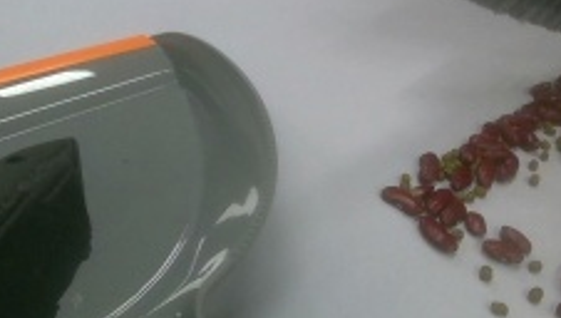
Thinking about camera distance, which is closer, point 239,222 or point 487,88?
point 239,222

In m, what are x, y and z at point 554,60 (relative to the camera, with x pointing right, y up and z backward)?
(0.162, 0.058, -0.315)

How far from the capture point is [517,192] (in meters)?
0.23

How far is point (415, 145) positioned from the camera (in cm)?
23.9

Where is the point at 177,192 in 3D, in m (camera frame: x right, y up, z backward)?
(-0.037, -0.012, -0.194)

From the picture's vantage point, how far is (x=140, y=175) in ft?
0.64

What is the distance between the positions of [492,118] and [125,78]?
0.17m

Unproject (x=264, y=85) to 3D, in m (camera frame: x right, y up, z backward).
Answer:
(-0.008, 0.035, -0.251)

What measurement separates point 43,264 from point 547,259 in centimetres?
18.8

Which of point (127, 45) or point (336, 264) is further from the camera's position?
point (127, 45)

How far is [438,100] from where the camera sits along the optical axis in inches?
10.47

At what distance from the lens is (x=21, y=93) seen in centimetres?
21.1

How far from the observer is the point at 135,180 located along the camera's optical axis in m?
0.19

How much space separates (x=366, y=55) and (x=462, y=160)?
8.1 cm

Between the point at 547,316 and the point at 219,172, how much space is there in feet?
0.41

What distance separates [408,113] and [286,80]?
0.06 meters

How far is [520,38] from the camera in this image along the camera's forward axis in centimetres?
32.8

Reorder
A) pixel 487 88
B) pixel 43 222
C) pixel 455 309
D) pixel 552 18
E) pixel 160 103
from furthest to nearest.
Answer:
pixel 487 88 → pixel 552 18 → pixel 160 103 → pixel 455 309 → pixel 43 222

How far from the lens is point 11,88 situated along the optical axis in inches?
8.35

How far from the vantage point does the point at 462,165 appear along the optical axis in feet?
0.77

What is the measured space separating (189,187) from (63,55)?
0.09 m

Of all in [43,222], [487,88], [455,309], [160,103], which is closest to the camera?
[43,222]
